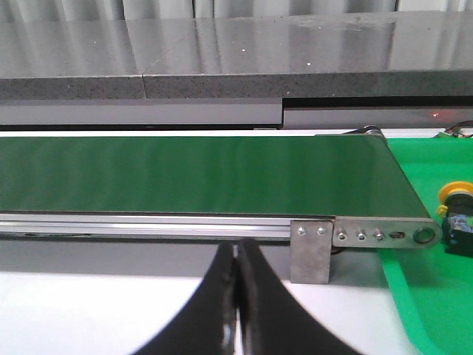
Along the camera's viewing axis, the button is 35 cm out.
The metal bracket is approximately 3 cm in width.
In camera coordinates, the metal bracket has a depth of 31 cm.
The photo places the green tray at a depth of 30 cm.
